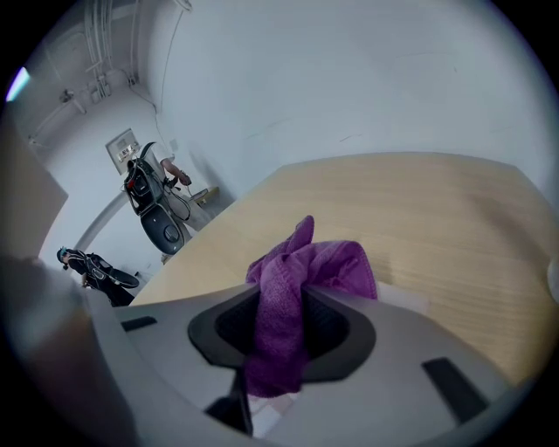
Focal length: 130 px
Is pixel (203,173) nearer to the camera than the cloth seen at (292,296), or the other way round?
cloth seen at (292,296)
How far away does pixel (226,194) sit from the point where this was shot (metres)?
1.458
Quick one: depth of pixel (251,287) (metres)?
0.091
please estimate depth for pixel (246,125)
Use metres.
0.638
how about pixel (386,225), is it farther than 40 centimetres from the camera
Nope.
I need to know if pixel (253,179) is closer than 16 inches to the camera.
Nope.
